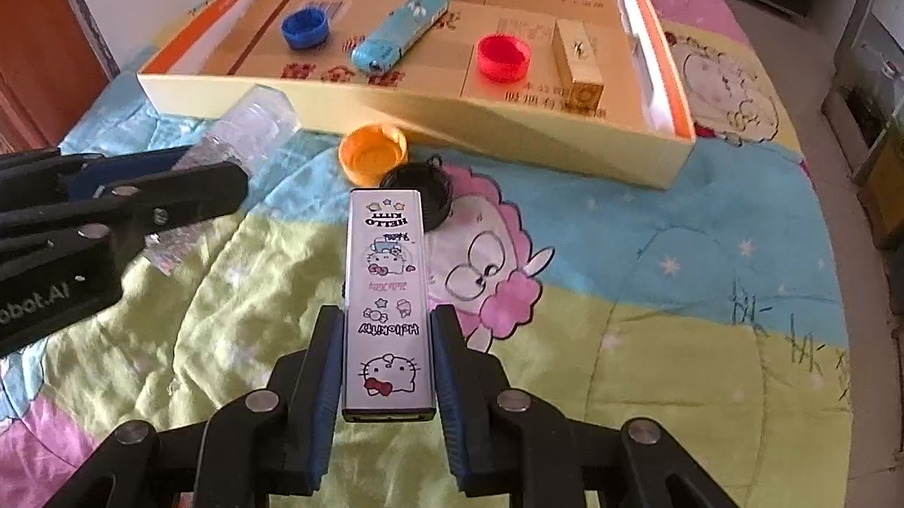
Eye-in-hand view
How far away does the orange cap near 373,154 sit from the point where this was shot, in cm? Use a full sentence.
The orange cap near 373,154 sits 19.9 centimetres from the camera.

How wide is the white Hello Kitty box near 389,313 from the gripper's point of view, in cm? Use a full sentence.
The real-world width of the white Hello Kitty box near 389,313 is close to 2.4 centimetres.

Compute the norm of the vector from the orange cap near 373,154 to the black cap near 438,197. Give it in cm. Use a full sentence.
The direct distance between the orange cap near 373,154 and the black cap near 438,197 works out to 4.0 centimetres.

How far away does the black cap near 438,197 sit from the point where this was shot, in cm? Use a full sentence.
Along the camera's viewing axis, the black cap near 438,197 is 17.7 centimetres out.

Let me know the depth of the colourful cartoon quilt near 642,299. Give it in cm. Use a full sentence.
The colourful cartoon quilt near 642,299 lies at roughly 14.9 centimetres from the camera.

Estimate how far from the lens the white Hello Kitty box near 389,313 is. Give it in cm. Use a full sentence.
The depth of the white Hello Kitty box near 389,313 is 12.1 centimetres.

